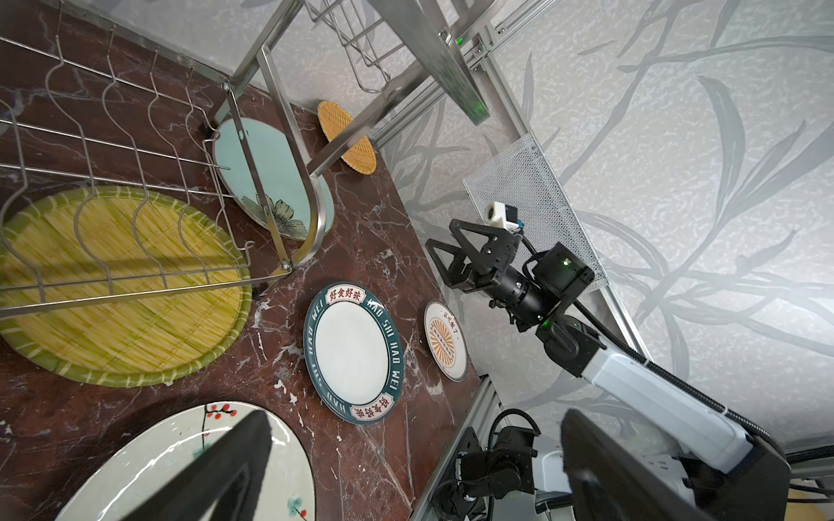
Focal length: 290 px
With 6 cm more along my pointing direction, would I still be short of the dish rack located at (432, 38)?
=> Yes
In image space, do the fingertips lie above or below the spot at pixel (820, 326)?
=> Below
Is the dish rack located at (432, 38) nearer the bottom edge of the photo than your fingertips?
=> No
